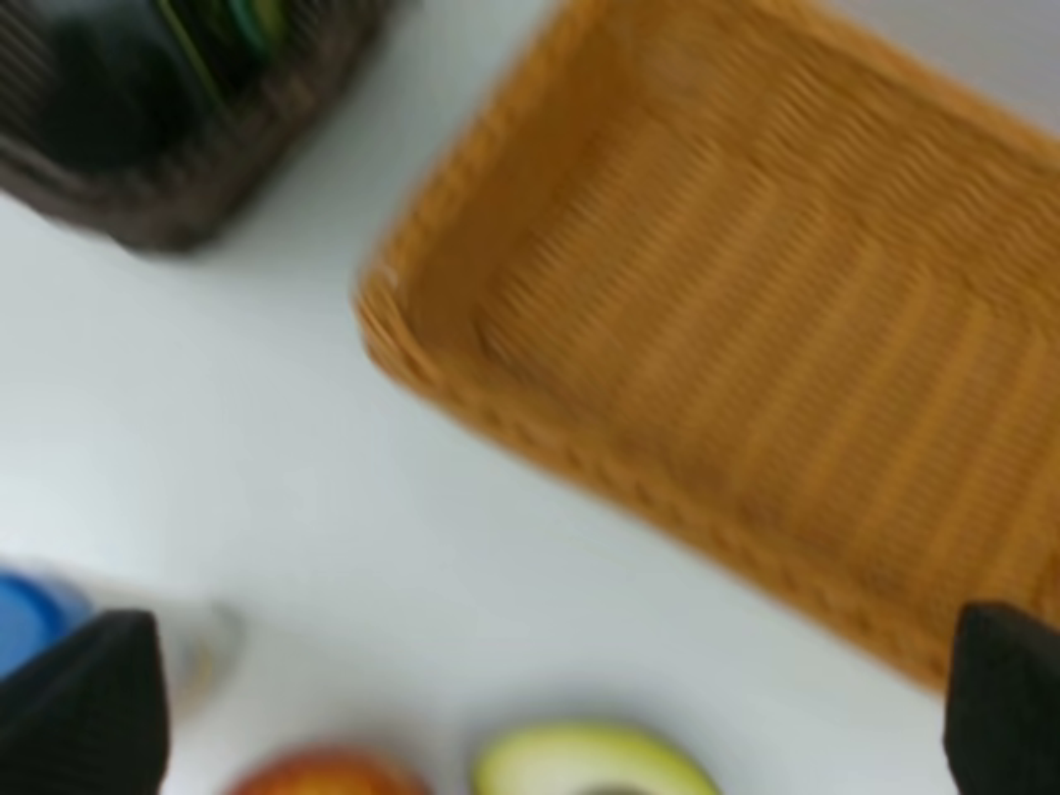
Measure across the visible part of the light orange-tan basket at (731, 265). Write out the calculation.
Physical span ≈ 18.2 cm
Opposite edges: (667, 528), (925, 71)
Apparent span = √((925 − 667)² + (528 − 71)²) = 525 px
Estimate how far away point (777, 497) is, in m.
0.374
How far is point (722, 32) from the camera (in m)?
0.361
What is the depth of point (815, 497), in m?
0.375
